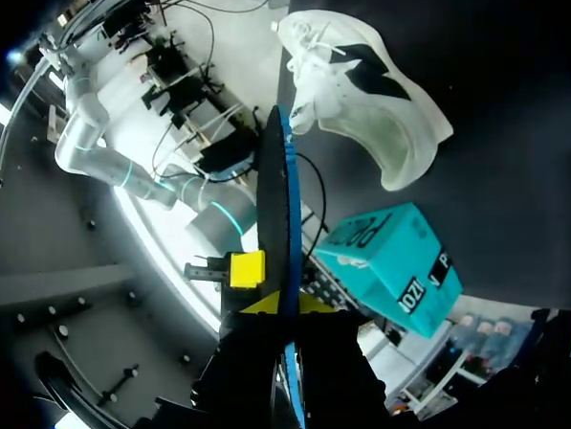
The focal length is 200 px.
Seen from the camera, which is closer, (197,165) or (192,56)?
(197,165)

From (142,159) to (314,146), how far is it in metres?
3.920

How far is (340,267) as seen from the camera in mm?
704

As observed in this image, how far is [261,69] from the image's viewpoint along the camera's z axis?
1624 millimetres

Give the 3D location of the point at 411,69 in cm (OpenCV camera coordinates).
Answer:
(15.2, -17.7, 16.1)

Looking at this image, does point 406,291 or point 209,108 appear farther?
point 209,108

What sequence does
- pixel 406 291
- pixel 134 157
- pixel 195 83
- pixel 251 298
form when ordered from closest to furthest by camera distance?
pixel 251 298 < pixel 406 291 < pixel 195 83 < pixel 134 157

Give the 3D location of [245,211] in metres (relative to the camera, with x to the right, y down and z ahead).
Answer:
(-0.080, -0.007, 0.399)

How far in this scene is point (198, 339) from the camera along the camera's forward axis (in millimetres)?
2612

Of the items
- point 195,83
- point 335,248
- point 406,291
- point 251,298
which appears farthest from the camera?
point 195,83

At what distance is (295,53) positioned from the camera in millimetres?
219

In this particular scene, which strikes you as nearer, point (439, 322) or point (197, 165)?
point (439, 322)

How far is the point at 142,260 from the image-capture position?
2620mm

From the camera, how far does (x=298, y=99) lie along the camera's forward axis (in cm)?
19.8

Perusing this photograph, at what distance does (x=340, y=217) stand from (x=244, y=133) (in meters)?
2.039

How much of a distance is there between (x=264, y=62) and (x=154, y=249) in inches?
116.85

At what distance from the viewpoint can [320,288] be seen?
2.770m

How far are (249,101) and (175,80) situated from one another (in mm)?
1869

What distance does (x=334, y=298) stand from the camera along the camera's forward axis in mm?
2786

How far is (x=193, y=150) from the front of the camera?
10.323 ft

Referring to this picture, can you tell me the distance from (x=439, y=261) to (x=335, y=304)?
2.797m

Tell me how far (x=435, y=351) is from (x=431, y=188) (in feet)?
9.635

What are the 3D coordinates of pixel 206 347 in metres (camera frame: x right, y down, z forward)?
(-1.316, 2.167, 2.611)
